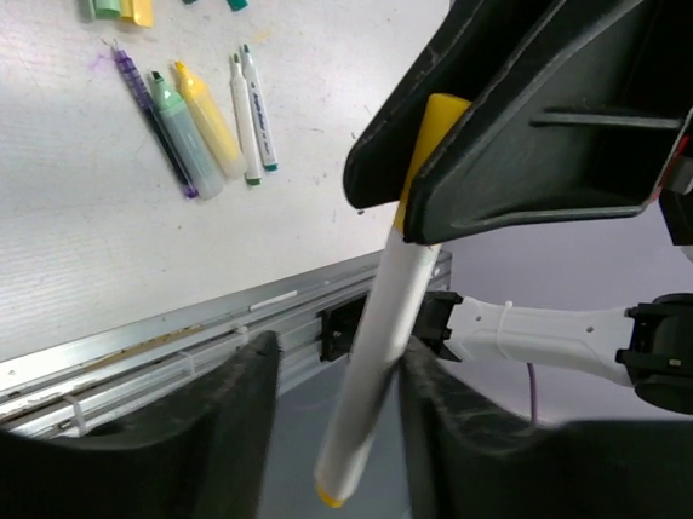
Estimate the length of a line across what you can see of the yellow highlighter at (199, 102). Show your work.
Actual span ≈ 10.1 cm
Opposite edges: (177, 63), (241, 176)
Span in pixels = √((241 - 177)² + (176 - 63)²) = 130 px
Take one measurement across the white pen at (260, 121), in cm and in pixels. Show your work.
Actual span ≈ 11.1 cm
Opposite edges: (244, 45), (272, 171)
Span in pixels = √((272 - 244)² + (171 - 45)²) = 129 px
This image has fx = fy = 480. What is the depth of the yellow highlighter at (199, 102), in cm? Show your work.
Distance = focal length × actual span / span in pixels = 480 × 10.1 / 130 = 37.3 cm
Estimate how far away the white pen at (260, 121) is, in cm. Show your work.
Distance = focal length × actual span / span in pixels = 480 × 11.1 / 129 = 41.3 cm
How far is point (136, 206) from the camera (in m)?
0.357
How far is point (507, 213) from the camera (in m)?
0.107
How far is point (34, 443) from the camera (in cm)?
4.1
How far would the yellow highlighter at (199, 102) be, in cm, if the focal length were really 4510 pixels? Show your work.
Distance = focal length × actual span / span in pixels = 4510 × 10.1 / 130 = 350.4 cm
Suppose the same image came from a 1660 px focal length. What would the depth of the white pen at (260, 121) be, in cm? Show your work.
Distance = focal length × actual span / span in pixels = 1660 × 11.1 / 129 = 142.8 cm
